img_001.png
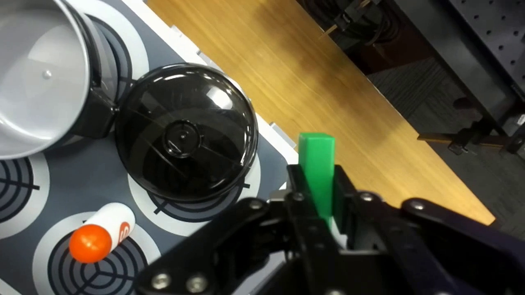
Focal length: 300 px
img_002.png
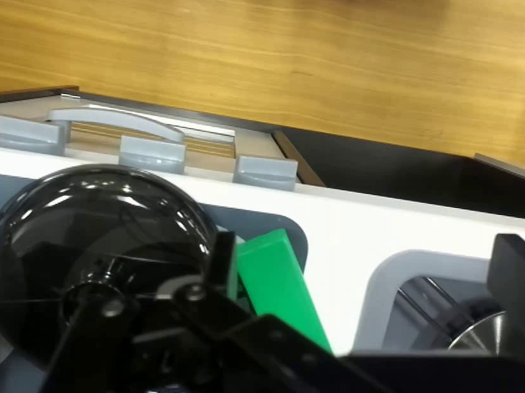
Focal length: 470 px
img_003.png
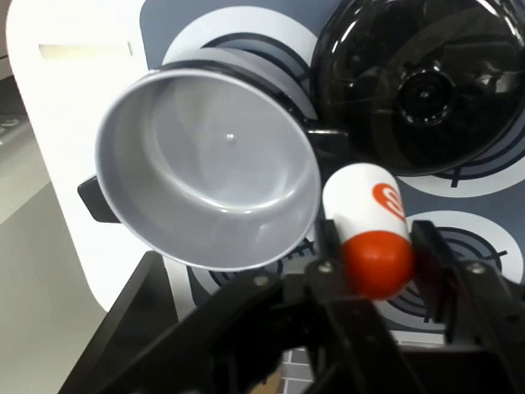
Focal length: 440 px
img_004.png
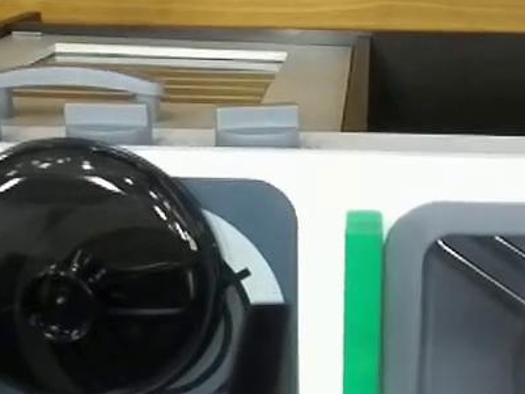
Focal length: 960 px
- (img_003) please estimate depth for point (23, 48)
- 296 mm
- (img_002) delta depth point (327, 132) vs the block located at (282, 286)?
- 460 mm
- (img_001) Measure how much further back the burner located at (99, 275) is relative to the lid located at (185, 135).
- 43 mm
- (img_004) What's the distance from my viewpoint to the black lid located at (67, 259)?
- 409 mm
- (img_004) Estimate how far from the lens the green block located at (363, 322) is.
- 408 mm
